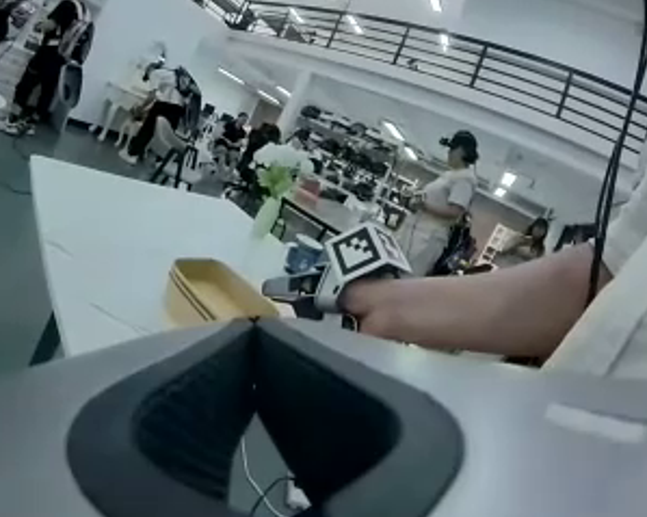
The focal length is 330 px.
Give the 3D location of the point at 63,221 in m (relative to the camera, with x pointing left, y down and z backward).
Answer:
(0.446, -0.039, -0.460)

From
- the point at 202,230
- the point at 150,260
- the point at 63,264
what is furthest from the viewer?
the point at 202,230

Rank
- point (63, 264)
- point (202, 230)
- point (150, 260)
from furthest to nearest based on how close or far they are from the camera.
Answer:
point (202, 230)
point (150, 260)
point (63, 264)

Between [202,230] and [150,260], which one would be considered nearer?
[150,260]

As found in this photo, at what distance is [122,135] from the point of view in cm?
327.5

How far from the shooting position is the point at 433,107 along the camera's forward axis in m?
3.928

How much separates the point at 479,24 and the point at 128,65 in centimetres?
471.9

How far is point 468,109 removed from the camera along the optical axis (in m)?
3.809

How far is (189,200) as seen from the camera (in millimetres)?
912

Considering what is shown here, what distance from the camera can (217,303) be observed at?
1.744 feet

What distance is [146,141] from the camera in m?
3.084

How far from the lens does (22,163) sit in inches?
71.09

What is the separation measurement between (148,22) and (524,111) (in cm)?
484.5

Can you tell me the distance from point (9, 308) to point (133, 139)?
109.61 inches

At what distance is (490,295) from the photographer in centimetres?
35.1

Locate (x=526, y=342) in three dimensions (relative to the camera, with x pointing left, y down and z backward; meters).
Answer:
(-0.211, 0.095, -0.338)

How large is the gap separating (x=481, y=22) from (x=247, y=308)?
4930 mm

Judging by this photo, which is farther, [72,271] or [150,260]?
[150,260]

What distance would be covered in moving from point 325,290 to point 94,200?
1.763 ft

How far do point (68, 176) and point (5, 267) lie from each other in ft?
3.473

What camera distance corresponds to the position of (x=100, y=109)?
10.060 feet

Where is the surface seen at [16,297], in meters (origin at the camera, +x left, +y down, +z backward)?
(1.283, 0.263, -1.071)

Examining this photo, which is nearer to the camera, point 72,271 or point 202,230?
point 72,271
